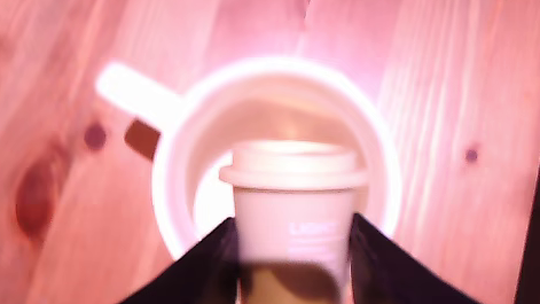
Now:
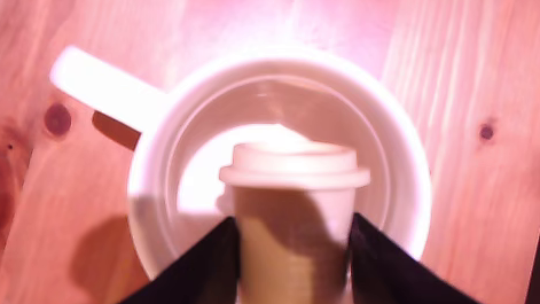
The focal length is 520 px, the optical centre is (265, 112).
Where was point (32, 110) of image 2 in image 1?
[74, 128]
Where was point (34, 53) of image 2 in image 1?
[78, 80]
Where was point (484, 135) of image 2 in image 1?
[469, 158]
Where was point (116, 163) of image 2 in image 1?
[142, 175]
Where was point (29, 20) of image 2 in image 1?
[75, 52]
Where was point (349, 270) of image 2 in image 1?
moved
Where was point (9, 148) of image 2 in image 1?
[52, 160]
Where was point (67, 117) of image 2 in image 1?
[103, 134]
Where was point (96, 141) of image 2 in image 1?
[127, 156]
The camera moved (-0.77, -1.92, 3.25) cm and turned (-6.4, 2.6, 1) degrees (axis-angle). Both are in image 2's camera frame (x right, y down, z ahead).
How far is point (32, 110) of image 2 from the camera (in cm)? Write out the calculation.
Match in image 1: (74, 128)
Lens distortion: small
Corrected for the turn = (74, 128) rotated by (6.4, -2.6, -1) degrees = (46, 73)
Shift in y = 73 − 110 = -37 px
Pixels from centre = 73 − 112 = -39 px
Depth = (focal length × move down − pixels from centre × move ahead) / shift = (520 × (-1.92) − (-39) × 3.25) / (-37) = (-998.4 − (-126.75)) / (-37) = -871.65 / (-37) = 23.6 cm
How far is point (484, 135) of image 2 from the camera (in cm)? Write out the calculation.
Match in image 1: (469, 158)
Lens distortion: small
Corrected for the turn = (469, 158) rotated by (6.4, -2.6, -1) degrees = (442, 96)
Shift in x = 442 − 484 = -42 px
Pixels from centre = 442 − 265 = 177 px
Depth = (focal length × move right − pixels from centre × move ahead) / shift = (520 × (-0.77) − 177 × 3.25) / (-42) = (-400.4 − 575.25) / (-42) = -975.65 / (-42) = 23.2 cm
